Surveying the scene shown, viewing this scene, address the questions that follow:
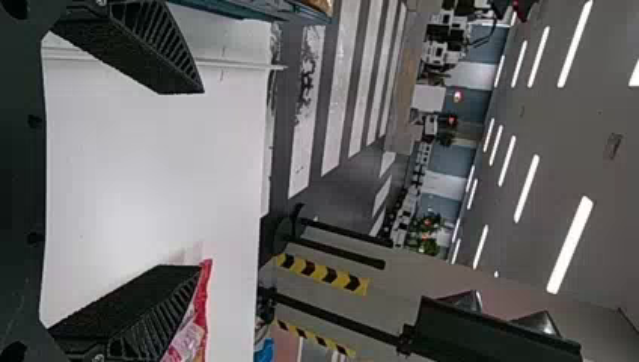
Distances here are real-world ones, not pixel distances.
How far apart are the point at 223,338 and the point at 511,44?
13.682 metres

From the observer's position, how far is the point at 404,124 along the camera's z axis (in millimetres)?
7328

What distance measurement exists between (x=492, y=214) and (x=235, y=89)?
8.824m

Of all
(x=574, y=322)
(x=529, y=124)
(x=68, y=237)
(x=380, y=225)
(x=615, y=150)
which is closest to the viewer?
(x=68, y=237)

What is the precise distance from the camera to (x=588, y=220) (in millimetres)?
3372

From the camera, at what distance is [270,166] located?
7.653 ft

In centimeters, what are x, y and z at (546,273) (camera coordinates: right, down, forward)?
(285.8, 119.1, 408.5)

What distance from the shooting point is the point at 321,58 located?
272.4cm

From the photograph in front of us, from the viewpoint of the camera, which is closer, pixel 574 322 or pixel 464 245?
pixel 574 322

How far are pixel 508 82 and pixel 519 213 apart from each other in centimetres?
626.7

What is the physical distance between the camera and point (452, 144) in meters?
14.553

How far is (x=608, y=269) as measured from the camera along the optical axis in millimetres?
2852

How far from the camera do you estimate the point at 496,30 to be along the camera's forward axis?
42.697 ft

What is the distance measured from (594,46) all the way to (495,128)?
22.393 feet

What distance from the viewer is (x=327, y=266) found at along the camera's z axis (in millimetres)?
2705

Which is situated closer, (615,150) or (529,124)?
(615,150)

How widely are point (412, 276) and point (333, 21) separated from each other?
2.256 metres

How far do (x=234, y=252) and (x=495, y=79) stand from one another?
15.269m

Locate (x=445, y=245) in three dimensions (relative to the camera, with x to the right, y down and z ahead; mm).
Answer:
(5303, 2774, 13765)

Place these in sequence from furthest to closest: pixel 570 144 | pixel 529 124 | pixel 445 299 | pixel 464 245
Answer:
pixel 464 245, pixel 529 124, pixel 570 144, pixel 445 299

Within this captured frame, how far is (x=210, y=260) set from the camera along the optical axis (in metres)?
0.579

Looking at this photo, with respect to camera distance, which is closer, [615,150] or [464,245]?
[615,150]

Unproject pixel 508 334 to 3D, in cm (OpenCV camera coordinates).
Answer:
(90.1, 73.9, 154.5)
